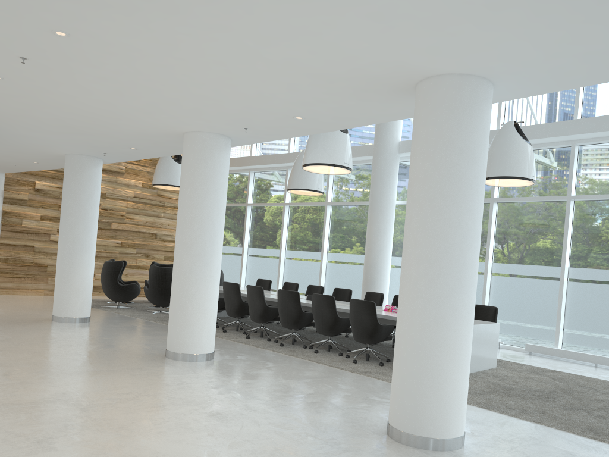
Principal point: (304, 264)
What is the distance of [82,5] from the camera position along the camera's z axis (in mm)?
3660

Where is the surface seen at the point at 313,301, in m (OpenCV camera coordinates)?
(0.14, 0.60, 8.70)

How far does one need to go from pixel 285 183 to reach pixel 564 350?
891cm

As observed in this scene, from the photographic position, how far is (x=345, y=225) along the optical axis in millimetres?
14447

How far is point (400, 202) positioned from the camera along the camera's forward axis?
13.1 m

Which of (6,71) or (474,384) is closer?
(6,71)

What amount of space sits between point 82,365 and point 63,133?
3695mm

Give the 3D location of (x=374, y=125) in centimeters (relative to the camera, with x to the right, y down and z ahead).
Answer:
(187, -370, 1397)

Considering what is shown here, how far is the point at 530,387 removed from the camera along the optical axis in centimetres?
723

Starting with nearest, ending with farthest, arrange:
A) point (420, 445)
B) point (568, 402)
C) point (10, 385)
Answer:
1. point (420, 445)
2. point (10, 385)
3. point (568, 402)

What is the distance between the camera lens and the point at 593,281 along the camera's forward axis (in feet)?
33.1

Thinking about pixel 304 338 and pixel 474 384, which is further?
pixel 304 338

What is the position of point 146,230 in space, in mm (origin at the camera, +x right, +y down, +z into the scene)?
(-4866, -1062, 16254)

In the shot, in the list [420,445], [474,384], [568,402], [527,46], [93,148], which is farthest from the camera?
[93,148]

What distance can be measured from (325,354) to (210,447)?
458 centimetres

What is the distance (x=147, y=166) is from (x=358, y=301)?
34.8ft

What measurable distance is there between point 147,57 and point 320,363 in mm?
4796

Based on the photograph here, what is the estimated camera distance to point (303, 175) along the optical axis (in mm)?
11939

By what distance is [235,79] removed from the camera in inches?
194

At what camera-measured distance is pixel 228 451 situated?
3925mm

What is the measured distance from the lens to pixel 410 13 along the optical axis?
3.39 metres

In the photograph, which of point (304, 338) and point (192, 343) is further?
point (304, 338)

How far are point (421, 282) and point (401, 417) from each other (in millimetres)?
1151
